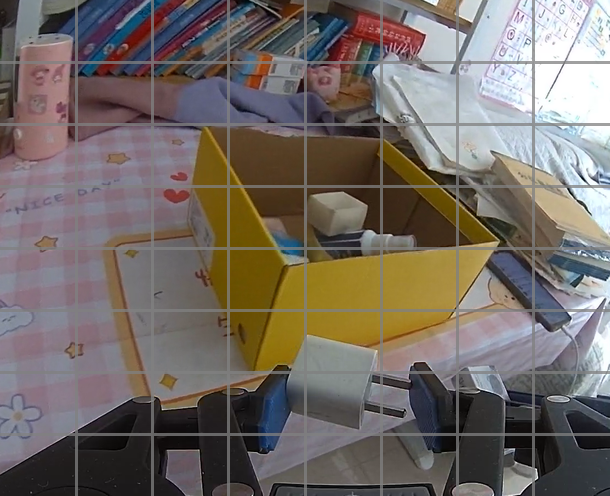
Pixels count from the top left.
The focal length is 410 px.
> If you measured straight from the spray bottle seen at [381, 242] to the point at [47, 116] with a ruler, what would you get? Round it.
46 centimetres.
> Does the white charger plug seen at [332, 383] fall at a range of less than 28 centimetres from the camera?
Yes.
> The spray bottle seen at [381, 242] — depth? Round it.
39 centimetres.
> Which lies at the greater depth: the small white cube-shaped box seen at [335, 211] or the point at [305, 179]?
The point at [305, 179].
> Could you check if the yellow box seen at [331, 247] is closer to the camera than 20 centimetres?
No.
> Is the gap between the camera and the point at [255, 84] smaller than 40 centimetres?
No.
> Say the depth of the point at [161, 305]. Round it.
35 centimetres.
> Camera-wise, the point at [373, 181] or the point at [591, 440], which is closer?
The point at [591, 440].
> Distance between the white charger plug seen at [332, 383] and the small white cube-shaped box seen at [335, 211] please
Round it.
28 centimetres.
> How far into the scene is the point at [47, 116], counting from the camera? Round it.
45 centimetres.
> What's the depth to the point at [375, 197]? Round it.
53 centimetres.
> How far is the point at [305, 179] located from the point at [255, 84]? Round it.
38 centimetres.
